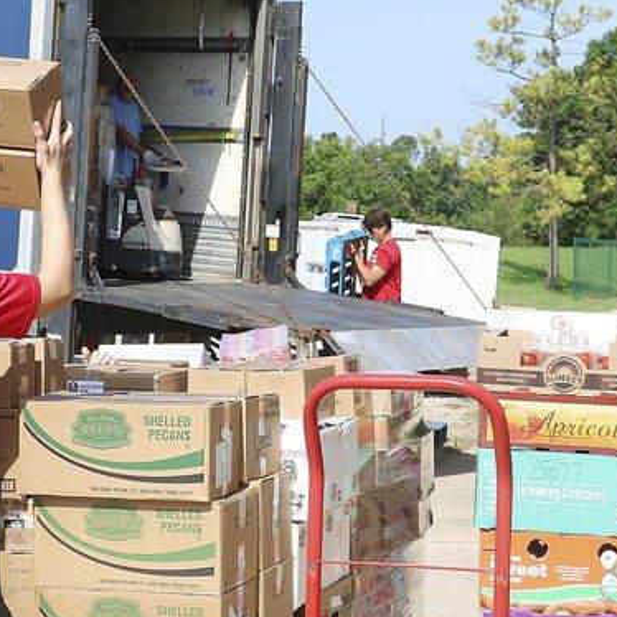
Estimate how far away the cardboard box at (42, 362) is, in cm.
463.3
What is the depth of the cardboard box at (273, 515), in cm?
454.3
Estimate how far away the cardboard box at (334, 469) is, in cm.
528.5
